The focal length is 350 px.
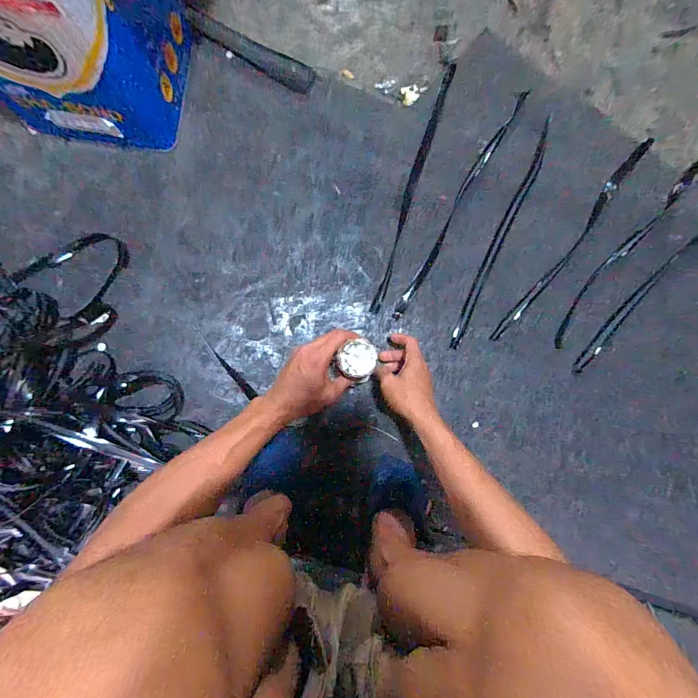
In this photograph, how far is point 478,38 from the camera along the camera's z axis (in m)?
0.653

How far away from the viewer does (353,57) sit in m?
0.619

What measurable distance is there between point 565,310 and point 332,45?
62.4 cm

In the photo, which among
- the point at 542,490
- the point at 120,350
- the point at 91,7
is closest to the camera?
the point at 91,7

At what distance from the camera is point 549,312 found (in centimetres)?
60.2

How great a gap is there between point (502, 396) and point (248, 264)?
48.2 cm

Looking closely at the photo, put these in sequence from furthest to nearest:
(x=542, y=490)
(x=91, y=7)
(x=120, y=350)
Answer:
(x=542, y=490) > (x=120, y=350) > (x=91, y=7)

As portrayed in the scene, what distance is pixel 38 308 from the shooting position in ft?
1.682

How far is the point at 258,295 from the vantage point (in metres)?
0.566

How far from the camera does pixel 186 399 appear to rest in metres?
0.539

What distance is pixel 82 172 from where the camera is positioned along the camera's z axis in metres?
0.549

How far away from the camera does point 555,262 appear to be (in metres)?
0.619

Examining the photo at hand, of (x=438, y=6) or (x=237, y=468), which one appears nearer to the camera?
(x=237, y=468)

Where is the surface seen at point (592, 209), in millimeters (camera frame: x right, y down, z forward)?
(425, -245, 608)

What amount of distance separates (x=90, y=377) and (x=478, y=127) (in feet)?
2.522

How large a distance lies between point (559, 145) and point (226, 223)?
61.8cm

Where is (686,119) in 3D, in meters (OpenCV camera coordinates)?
(0.634, -0.433, 0.654)

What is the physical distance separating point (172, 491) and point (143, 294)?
34.1 centimetres

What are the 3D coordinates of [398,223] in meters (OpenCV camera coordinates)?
(0.086, -0.215, 0.596)

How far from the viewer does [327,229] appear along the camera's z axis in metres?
0.591

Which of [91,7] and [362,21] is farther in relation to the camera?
[362,21]

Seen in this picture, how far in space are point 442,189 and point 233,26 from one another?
1.490ft

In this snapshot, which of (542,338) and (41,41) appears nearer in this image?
(41,41)
